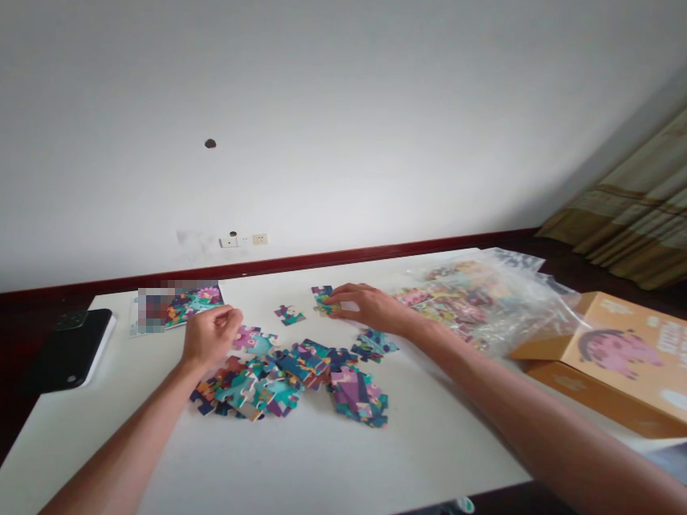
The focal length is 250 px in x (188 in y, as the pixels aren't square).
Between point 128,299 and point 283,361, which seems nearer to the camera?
point 283,361

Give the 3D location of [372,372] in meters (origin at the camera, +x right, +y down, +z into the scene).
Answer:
(0.039, 0.221, 0.376)

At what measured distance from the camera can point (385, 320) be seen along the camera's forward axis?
384 mm

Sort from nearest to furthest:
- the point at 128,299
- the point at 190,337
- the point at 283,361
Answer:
the point at 190,337 → the point at 283,361 → the point at 128,299

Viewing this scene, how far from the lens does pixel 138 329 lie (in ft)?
1.18

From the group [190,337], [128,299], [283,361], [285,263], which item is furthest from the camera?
[285,263]

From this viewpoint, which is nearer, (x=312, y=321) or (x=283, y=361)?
(x=283, y=361)

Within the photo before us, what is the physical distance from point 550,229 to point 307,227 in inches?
68.98

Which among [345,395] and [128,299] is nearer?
[345,395]

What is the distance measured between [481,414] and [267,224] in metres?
1.23

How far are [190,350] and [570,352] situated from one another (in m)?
0.50

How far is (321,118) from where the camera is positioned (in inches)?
48.58

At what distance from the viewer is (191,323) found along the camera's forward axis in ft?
1.01

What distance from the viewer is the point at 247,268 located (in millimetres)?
1376

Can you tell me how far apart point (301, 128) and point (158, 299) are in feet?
4.07

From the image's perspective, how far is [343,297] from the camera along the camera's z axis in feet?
1.45

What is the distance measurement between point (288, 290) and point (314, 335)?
0.454ft

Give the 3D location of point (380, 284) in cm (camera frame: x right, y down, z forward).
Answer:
(6.9, 7.5, 54.7)

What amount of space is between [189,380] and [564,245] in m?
2.61

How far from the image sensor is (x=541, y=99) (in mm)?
1508

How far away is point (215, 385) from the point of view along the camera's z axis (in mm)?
299

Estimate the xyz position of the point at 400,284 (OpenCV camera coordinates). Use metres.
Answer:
(0.106, 0.073, 0.544)

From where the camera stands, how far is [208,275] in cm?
130.1
